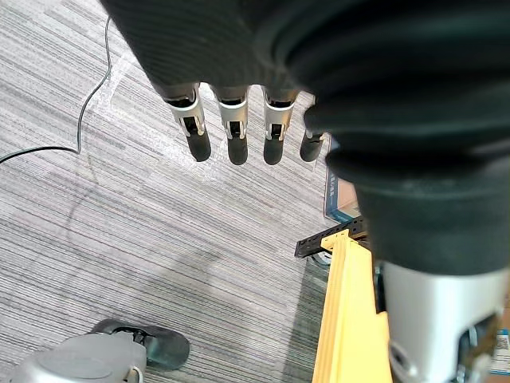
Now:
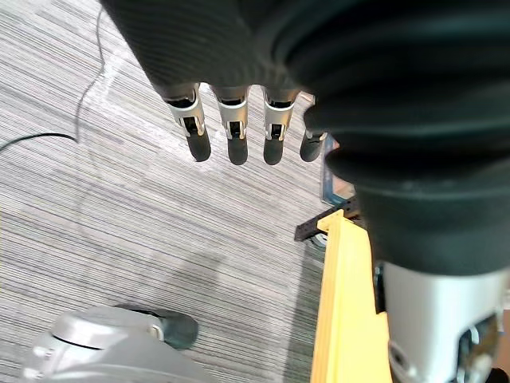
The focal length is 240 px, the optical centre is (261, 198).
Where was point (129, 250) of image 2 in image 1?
[122, 261]
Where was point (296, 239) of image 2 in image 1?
[296, 255]
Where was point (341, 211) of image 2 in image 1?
[346, 230]
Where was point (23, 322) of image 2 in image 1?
[4, 335]
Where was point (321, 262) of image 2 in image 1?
[322, 280]
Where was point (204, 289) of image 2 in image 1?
[198, 305]
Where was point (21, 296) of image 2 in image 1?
[4, 306]
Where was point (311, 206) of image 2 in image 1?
[314, 221]
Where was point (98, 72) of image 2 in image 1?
[104, 75]
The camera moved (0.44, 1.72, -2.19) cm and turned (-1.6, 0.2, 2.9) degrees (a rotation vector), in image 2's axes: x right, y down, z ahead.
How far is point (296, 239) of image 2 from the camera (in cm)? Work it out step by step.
In image 1: (296, 255)
Lens distortion: small
Corrected for the turn = (296, 255) rotated by (1.6, -0.2, -2.9) degrees = (298, 246)
Disparity in y = 246 - 239 = 7 px, too small to triangulate
Estimated depth: about 73.3 cm
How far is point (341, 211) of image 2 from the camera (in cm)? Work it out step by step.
In image 1: (346, 230)
Lens distortion: small
Corrected for the turn = (346, 230) rotated by (1.6, -0.2, -2.9) degrees = (346, 219)
Disparity in y = 219 - 211 = 8 px, too small to triangulate
Estimated depth: about 59.5 cm
